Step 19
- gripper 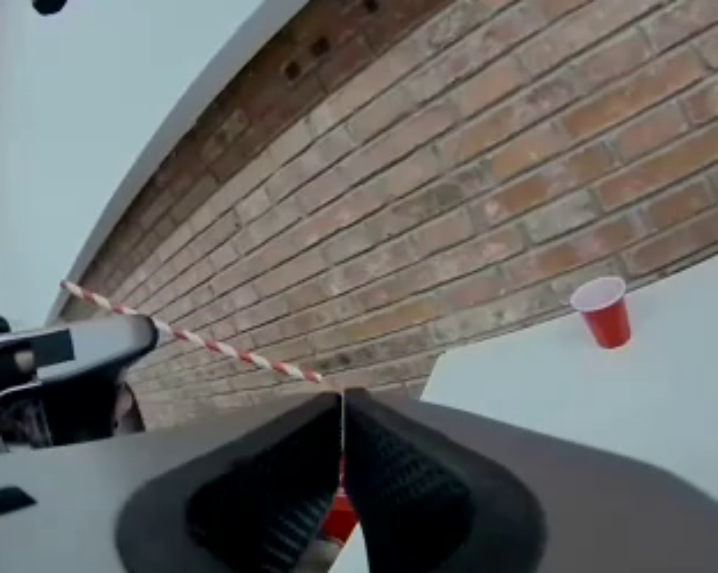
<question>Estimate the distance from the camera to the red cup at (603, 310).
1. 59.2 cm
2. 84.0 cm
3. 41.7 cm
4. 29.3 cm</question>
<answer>3.</answer>
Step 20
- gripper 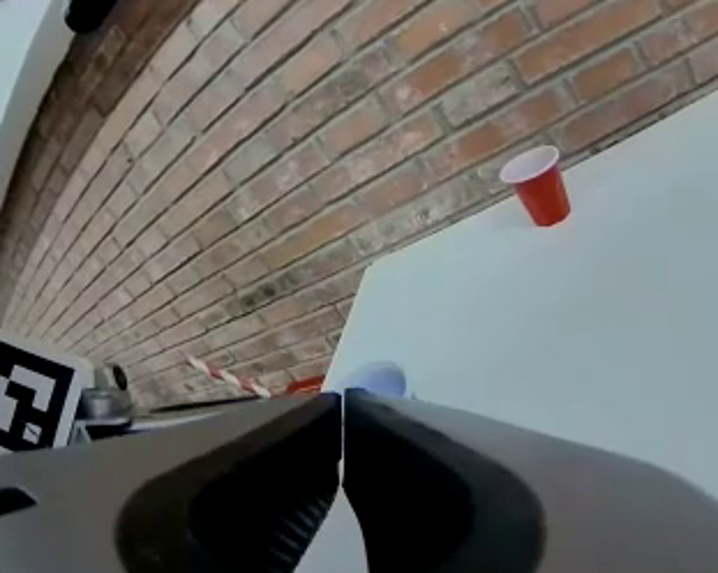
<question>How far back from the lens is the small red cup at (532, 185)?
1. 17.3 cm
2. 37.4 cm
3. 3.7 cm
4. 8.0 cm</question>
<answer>2.</answer>
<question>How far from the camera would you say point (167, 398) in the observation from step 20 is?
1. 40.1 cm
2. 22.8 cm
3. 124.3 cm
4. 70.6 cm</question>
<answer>3.</answer>
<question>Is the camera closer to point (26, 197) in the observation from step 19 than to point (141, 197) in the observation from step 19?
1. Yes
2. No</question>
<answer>2.</answer>
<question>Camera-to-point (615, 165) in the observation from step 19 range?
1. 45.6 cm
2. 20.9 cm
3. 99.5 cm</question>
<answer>1.</answer>
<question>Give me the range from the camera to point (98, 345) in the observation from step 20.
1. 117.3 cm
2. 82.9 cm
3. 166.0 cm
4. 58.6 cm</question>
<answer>1.</answer>
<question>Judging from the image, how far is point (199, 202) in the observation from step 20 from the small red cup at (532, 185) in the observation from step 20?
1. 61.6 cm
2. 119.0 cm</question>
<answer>1.</answer>
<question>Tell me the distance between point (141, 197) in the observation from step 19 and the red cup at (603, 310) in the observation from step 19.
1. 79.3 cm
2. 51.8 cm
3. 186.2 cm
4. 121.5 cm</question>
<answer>4.</answer>
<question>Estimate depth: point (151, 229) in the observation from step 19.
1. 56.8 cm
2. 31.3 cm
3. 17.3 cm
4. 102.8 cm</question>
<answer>4.</answer>
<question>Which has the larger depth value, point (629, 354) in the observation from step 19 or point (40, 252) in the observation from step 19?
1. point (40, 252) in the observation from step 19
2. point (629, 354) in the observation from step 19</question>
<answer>1.</answer>
